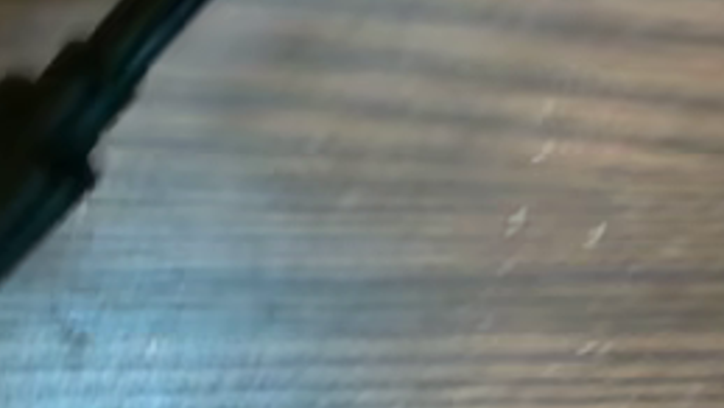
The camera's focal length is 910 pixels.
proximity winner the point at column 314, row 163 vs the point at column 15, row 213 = point at column 15, row 213
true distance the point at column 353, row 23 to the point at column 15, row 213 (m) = 0.06
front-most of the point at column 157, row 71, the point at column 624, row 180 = point at column 157, row 71
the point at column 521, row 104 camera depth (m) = 0.12
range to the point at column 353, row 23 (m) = 0.11
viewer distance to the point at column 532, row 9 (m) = 0.12
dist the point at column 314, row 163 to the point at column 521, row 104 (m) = 0.03
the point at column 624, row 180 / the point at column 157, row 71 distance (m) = 0.07
